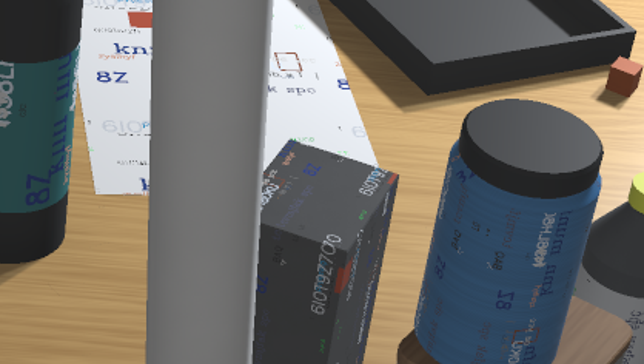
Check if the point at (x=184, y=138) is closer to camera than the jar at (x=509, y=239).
Yep.
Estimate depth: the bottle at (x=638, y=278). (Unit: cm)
Around 113.6 centimetres.
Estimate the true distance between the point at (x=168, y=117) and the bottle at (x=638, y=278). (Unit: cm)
Around 49.2 centimetres.
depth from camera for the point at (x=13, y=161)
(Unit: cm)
Around 119.0 centimetres.
